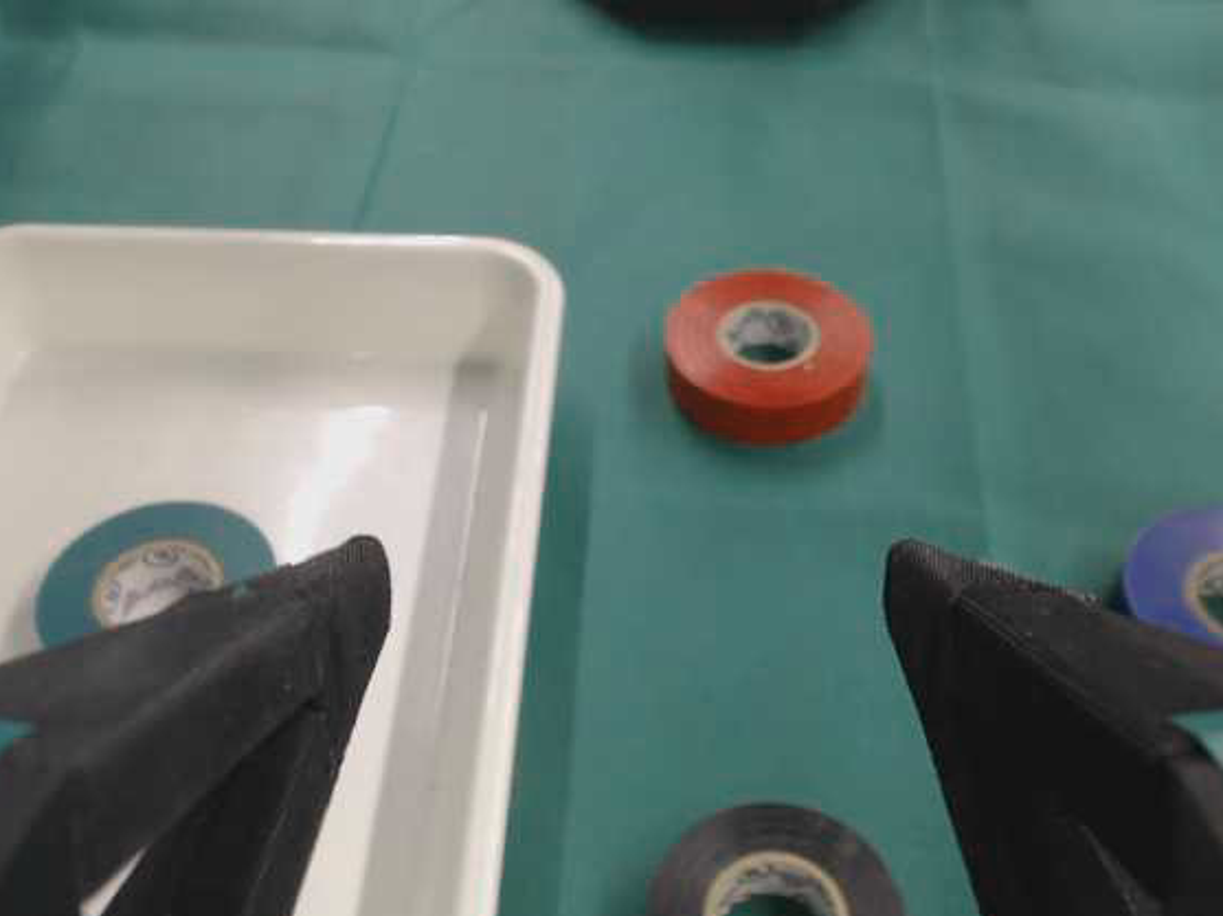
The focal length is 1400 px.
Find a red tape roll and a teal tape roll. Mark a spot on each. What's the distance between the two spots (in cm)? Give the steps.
Red tape roll: pixel (765, 345), depth ≈ 53.1 cm
Teal tape roll: pixel (154, 554), depth ≈ 43.5 cm
Offset in the image plane ≈ 21.4 cm
Depth offset = 53.1 - 43.5 = 9.6 cm
Distance = √(offset in the image plane² + depth offset²) = √(21.4² + 9.6²) = 23.5 cm
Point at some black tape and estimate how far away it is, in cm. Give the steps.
Location: (741, 855)
Edge pixels: (653, 896), (899, 896)
Apparent size = 899 - 653 = 246 px
True size ≈ 6.4 cm
Depth = focal length · true size / apparent size = 1400 · 6.4 / 246 = 36.4 cm
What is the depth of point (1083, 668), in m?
0.112
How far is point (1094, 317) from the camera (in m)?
0.544
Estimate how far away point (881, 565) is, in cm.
46.2
